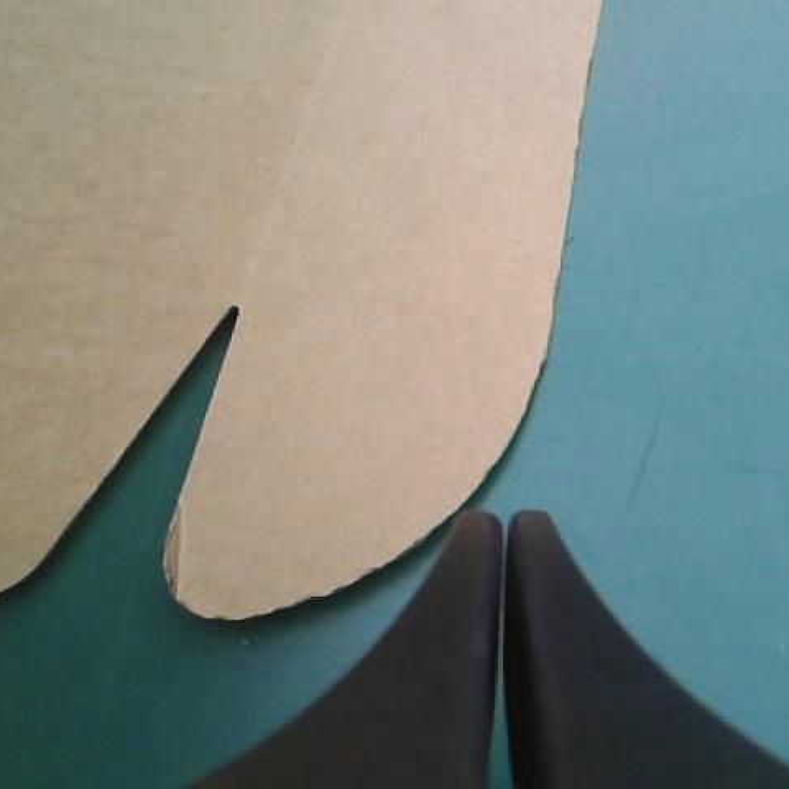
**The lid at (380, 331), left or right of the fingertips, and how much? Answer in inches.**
1.5 inches to the left

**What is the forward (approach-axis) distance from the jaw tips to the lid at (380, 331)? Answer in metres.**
0.136 metres

